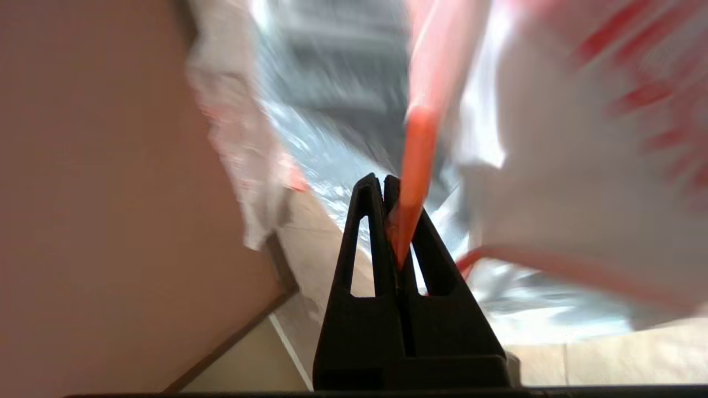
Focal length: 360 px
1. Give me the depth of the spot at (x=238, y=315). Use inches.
32
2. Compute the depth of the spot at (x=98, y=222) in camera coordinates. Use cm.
59
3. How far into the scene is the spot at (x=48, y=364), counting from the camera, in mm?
564
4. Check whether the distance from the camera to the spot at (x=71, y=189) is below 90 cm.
Yep.
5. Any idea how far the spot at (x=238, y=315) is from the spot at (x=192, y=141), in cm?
39
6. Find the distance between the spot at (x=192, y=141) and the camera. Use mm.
705
